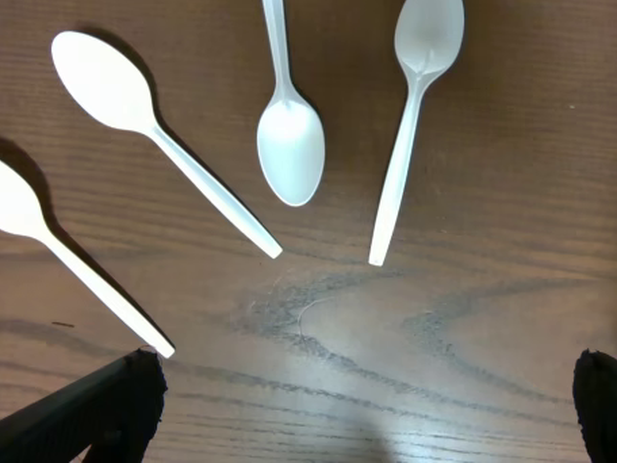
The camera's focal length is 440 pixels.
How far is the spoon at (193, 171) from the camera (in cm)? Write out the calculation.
Physical span ≈ 17.2 cm
Opposite edges: (57, 35), (277, 255)
Apparent span = √((277 − 57)² + (255 − 35)²) = 311 px
Distance from the camera = focal length × physical span ÷ apparent span = 440 × 17.2 ÷ 311 = 24.3 cm
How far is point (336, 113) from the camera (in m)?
0.251
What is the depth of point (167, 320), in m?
0.261
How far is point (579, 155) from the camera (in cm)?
25.0
